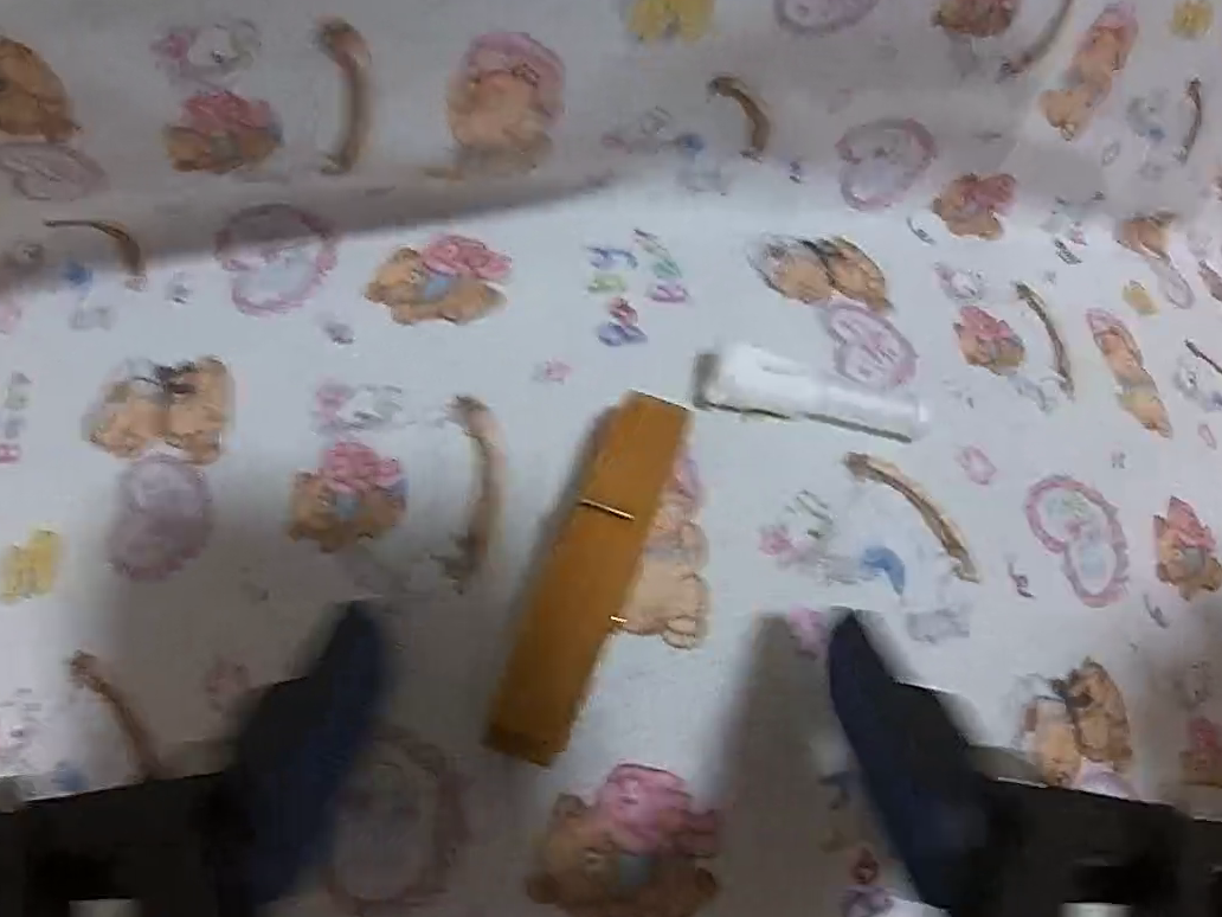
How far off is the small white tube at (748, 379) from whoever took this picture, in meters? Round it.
0.15 meters
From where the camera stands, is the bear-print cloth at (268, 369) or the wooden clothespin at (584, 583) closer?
The wooden clothespin
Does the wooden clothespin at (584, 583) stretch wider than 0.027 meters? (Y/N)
N
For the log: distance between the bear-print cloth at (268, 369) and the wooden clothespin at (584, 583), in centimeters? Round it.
9 centimeters
